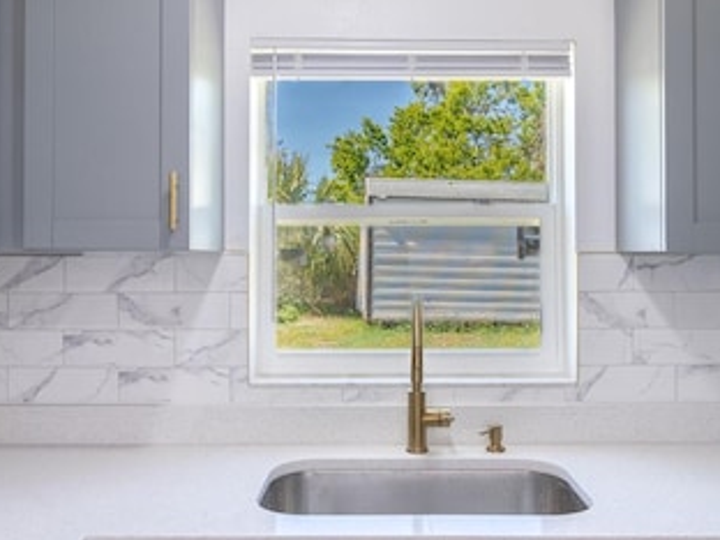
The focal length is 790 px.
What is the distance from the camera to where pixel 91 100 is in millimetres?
1810

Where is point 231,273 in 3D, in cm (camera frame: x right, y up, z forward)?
(-35, -1, 216)

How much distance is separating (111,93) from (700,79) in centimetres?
136

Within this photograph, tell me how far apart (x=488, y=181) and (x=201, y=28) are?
893mm

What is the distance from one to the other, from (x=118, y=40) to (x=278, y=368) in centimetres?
96

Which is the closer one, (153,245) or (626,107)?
(153,245)

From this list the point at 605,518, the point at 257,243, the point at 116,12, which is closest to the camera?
the point at 605,518

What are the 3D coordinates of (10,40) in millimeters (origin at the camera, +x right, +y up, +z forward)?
(-812, 531, 1837)

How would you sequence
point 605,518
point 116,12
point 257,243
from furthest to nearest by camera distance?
point 257,243
point 116,12
point 605,518

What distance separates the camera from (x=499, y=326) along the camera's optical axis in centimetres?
228

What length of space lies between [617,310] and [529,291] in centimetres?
25

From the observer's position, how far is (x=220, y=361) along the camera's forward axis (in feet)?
7.05

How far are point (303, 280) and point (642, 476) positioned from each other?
1.03 m

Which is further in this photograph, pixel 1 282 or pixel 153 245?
pixel 1 282

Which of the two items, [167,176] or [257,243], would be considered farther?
[257,243]

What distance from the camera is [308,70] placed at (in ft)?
7.27

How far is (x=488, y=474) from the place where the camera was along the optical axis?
2028mm

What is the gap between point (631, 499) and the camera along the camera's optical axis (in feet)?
5.45

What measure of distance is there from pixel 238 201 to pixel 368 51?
546 mm

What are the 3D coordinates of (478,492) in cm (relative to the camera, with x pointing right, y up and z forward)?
(30, -57, 203)

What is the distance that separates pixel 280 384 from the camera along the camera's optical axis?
2169mm

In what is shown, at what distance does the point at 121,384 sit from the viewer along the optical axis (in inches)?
83.9

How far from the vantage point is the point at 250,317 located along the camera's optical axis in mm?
2164
